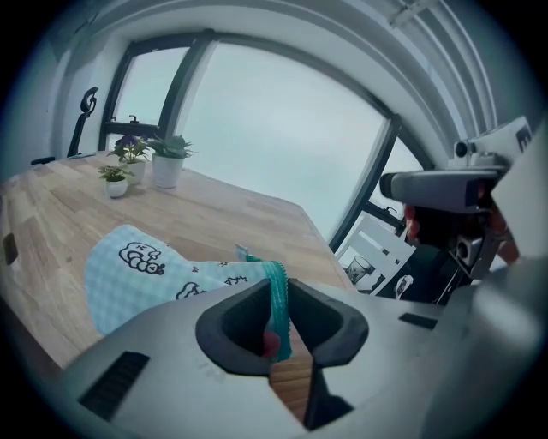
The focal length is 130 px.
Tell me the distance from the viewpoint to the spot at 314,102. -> 730 mm.
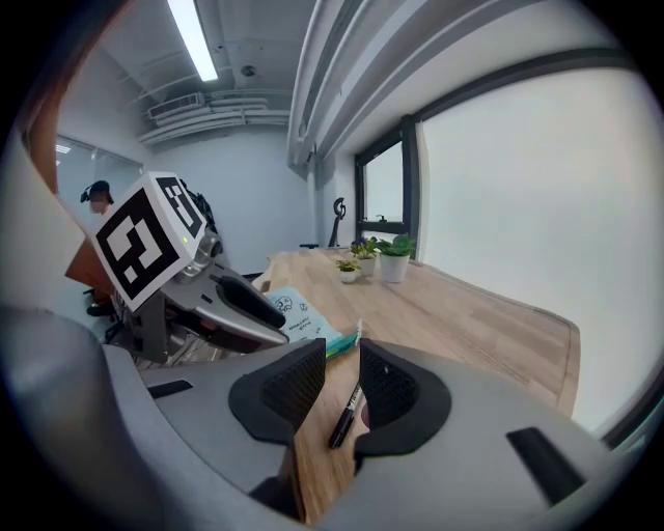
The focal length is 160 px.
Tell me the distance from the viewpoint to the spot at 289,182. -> 2506 mm.
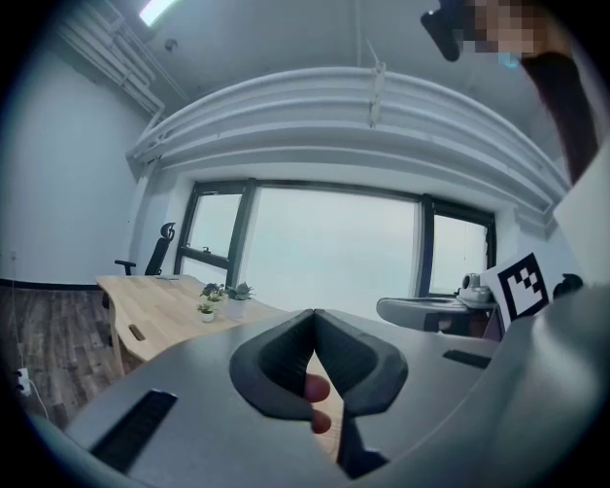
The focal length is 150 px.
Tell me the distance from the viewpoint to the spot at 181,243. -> 1573 mm.
